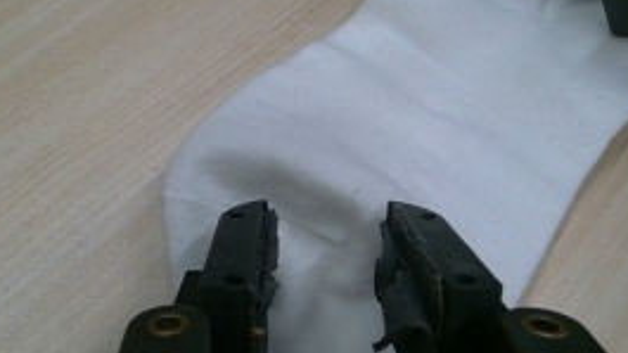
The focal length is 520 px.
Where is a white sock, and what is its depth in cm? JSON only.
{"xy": [453, 107], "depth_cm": 14.4}
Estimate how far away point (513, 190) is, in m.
0.131
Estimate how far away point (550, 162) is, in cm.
14.5
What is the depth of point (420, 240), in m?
0.084
